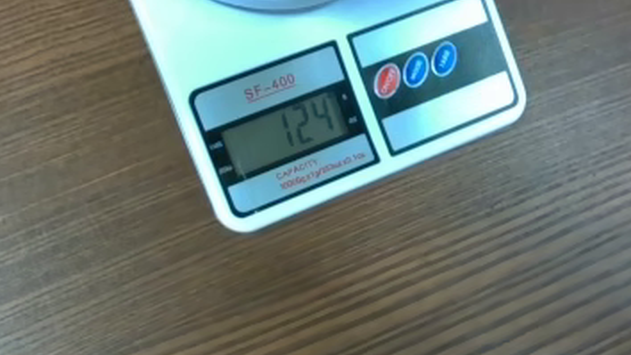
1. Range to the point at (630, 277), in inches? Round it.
It's 12 inches away.
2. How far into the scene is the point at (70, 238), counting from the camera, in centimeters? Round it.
That's 23 centimeters.
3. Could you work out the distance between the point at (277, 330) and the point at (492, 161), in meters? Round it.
About 0.13 meters, straight-line.
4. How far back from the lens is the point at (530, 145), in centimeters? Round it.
About 29 centimeters.
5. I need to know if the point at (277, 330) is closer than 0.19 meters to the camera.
no
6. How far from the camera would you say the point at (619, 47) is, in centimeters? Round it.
It's about 31 centimeters away.
